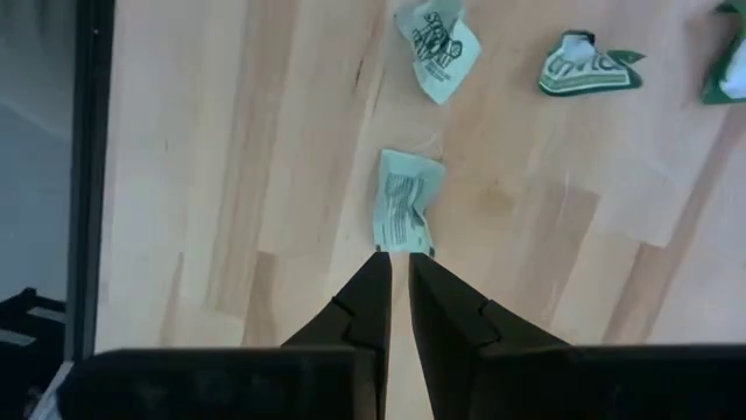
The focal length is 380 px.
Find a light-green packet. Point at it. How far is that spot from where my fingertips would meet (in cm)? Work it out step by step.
Where the fingertips would meet: pixel (407, 274), depth ≈ 10.9 cm
Light-green packet: pixel (410, 174), depth ≈ 20.4 cm
Ahead = object depth - fingertip depth = 20.4 - 10.9 = 9.5 cm
Right of the fingertips ≈ 1.1 cm
Down from the fingertips ≈ -3.7 cm
Straight-line distance = √(ahead² + right² + down²) = √(9.5² + 1.1² + (-3.7)²) = 10.3 cm
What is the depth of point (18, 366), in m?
0.35
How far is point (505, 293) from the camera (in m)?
0.22
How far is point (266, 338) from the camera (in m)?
0.24
